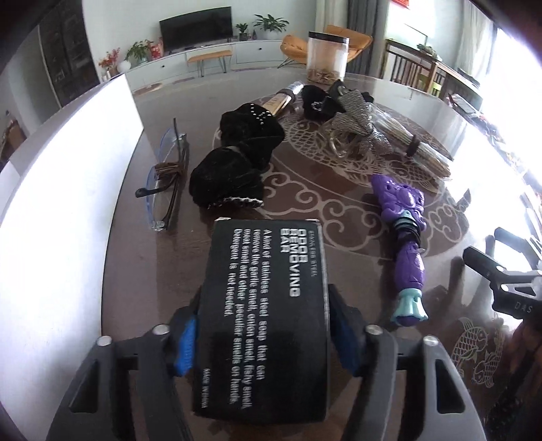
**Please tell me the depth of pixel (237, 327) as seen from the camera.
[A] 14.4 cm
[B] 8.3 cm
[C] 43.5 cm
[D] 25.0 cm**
[B] 8.3 cm

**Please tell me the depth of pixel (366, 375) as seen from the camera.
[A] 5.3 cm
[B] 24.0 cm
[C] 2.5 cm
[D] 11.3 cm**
[A] 5.3 cm

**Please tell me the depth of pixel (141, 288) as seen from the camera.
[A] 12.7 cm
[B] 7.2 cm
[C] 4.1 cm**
[A] 12.7 cm

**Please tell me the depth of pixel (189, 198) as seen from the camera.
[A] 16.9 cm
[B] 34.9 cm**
[A] 16.9 cm

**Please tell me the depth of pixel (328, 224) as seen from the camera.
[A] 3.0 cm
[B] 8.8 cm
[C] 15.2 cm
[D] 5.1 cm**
[C] 15.2 cm

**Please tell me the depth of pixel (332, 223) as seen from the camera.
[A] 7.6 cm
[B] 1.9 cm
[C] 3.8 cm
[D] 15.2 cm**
[D] 15.2 cm

